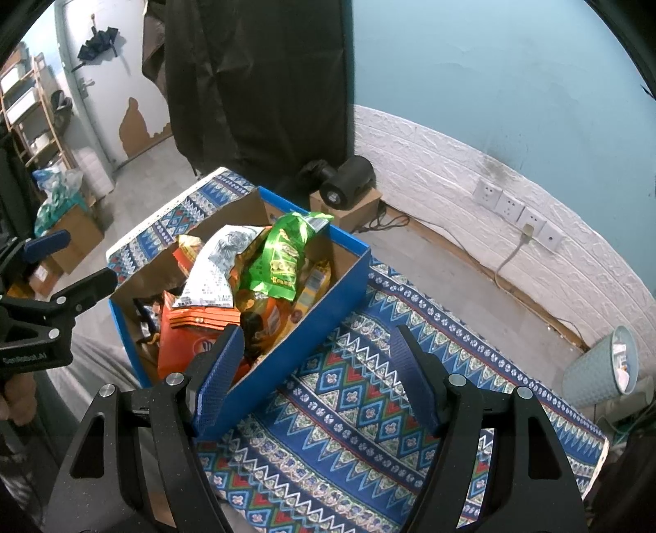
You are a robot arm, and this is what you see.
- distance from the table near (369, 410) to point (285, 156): 72.7 centimetres
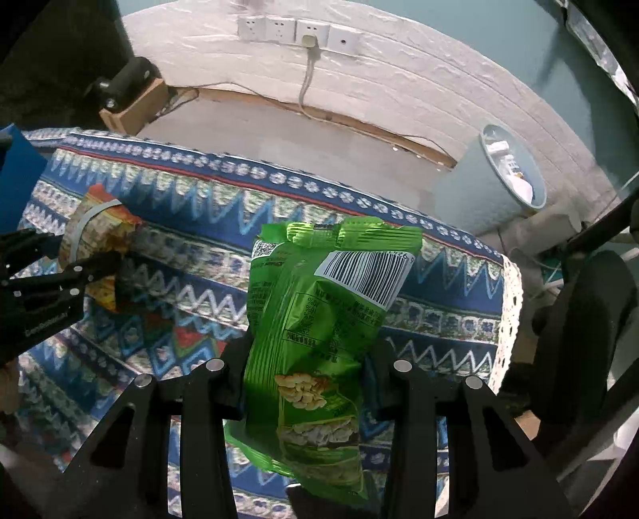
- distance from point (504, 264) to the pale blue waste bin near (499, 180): 33.2 centimetres
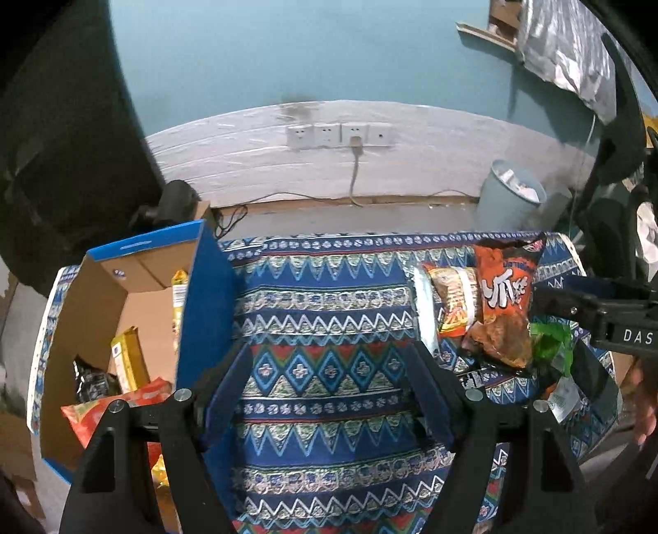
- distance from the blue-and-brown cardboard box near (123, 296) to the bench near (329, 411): 35.8 centimetres
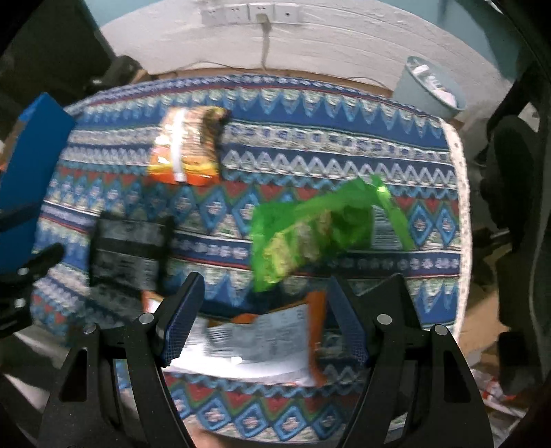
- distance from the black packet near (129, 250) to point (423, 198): 30.2 centimetres
